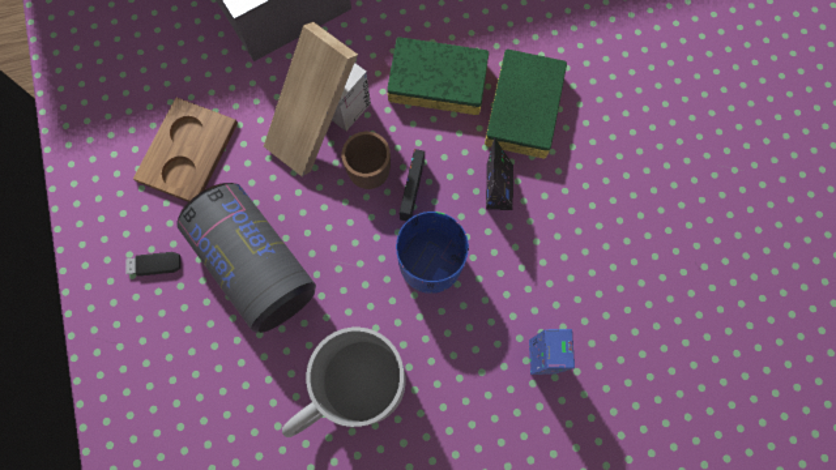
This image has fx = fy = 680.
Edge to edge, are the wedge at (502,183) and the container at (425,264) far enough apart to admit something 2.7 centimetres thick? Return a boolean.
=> True
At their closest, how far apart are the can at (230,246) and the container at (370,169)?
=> 8.4 centimetres.
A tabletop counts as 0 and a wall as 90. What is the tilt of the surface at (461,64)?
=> 0 deg.
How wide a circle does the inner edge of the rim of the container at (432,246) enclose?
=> 5.9 centimetres.
